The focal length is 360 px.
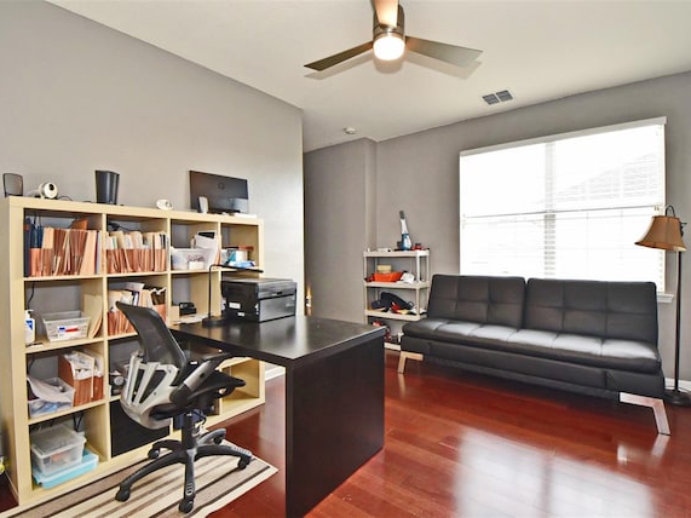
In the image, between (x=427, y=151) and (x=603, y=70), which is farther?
(x=427, y=151)

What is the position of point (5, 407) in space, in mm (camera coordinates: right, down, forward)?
(-1741, 761, 1937)

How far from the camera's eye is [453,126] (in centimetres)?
418

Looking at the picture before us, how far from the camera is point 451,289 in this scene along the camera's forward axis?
12.5 ft

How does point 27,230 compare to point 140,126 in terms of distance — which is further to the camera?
point 140,126

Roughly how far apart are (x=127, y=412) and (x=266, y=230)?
203cm

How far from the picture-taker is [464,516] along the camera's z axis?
162 centimetres

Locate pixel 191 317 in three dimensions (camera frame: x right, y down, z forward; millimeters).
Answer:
(-1027, 394, 2475)

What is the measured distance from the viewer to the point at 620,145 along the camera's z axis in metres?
3.10

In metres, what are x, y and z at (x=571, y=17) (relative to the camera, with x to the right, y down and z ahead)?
(1.43, -1.52, 2.21)

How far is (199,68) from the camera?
2925 mm

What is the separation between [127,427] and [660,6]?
13.3 feet

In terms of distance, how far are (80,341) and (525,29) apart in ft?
10.8

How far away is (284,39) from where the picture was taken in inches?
99.4

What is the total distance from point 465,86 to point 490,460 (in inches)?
116

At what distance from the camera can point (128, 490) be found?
5.93 ft

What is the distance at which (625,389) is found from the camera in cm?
235

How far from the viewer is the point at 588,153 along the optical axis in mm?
3264

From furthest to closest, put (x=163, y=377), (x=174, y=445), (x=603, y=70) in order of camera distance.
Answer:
1. (x=603, y=70)
2. (x=174, y=445)
3. (x=163, y=377)

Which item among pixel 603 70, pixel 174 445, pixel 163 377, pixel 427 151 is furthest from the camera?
pixel 427 151

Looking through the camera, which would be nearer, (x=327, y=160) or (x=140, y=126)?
(x=140, y=126)

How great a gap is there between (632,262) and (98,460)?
417 centimetres

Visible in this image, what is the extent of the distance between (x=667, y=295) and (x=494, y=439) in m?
2.05
